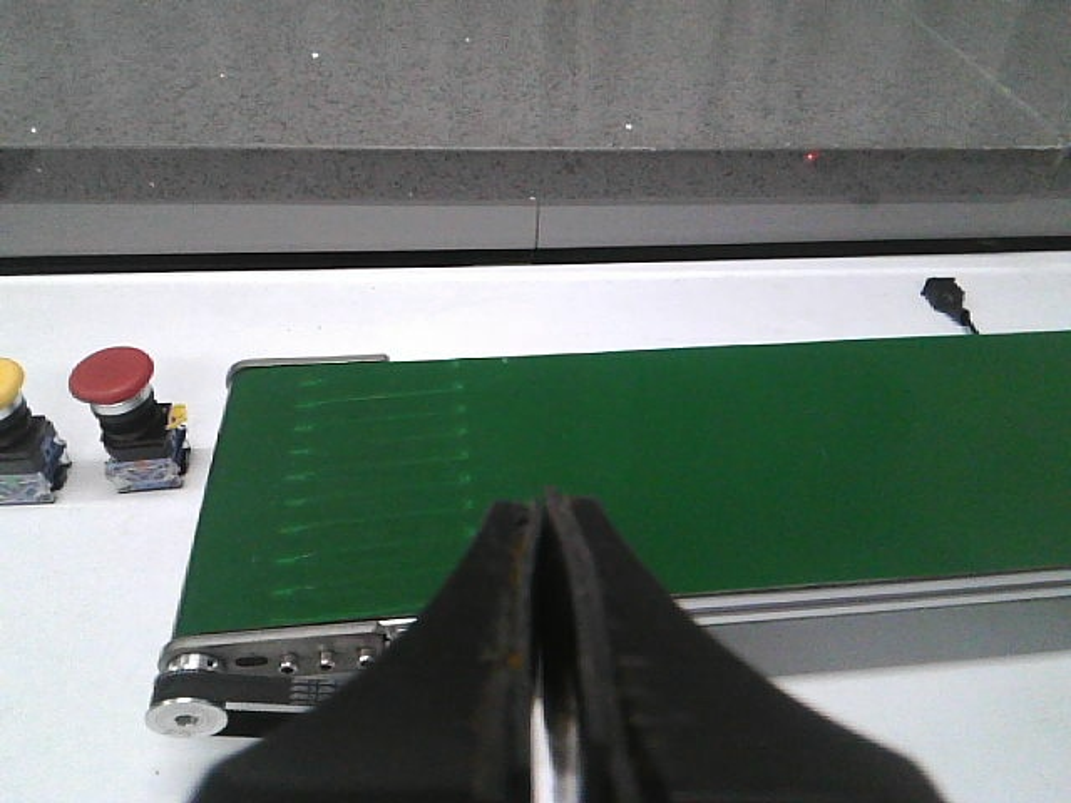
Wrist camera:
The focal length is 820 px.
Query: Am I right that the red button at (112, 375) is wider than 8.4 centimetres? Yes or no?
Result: no
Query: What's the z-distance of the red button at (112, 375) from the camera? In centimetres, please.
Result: The depth is 40.1 centimetres.
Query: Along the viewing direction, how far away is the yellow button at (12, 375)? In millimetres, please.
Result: Its depth is about 400 millimetres.
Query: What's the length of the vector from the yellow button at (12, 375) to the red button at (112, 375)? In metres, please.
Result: I'd say 0.048 metres.
